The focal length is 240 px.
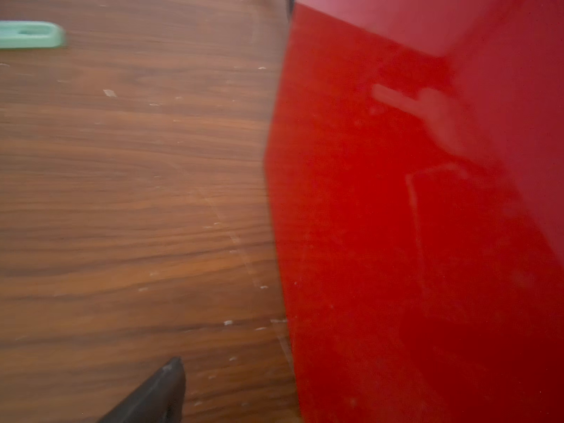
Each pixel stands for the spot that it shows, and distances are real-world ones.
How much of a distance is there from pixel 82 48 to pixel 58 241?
0.576 ft

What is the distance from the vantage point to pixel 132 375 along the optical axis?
0.412 ft

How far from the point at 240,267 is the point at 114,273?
0.073 meters

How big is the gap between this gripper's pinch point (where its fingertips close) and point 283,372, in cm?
5.3

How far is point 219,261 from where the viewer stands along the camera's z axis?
158 millimetres

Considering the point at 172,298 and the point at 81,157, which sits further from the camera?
the point at 81,157

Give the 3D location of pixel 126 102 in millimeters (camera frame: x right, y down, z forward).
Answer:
(-127, -84, 208)

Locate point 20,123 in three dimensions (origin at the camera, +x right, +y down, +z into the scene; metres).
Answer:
(-0.186, -0.059, 0.185)

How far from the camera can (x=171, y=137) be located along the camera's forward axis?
0.199m

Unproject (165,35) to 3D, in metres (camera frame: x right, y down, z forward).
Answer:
(-0.116, -0.166, 0.254)

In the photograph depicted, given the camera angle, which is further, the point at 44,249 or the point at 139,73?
the point at 139,73

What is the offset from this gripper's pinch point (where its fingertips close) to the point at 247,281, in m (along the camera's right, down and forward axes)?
(-0.028, -0.012, 0.062)

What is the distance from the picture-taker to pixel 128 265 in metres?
0.150

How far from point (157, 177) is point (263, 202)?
0.257ft

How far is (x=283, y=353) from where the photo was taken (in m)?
0.139

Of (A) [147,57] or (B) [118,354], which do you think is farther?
(A) [147,57]

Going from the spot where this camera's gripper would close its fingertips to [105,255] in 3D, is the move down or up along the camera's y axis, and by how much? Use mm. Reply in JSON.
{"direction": "up", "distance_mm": 29}

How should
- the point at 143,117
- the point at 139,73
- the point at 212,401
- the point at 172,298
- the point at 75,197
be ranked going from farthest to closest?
the point at 139,73
the point at 143,117
the point at 75,197
the point at 172,298
the point at 212,401

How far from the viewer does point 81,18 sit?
0.246 meters

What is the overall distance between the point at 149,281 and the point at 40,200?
88 mm

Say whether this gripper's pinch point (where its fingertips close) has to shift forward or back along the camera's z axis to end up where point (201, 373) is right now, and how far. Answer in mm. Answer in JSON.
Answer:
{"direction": "forward", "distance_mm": 36}

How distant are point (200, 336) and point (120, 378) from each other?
0.041 meters

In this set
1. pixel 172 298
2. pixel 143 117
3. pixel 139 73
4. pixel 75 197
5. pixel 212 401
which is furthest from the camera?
pixel 139 73

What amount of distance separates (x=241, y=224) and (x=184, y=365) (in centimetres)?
8.5

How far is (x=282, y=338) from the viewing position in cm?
14.2

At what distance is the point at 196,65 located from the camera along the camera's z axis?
24.1cm

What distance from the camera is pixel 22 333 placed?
12.9cm
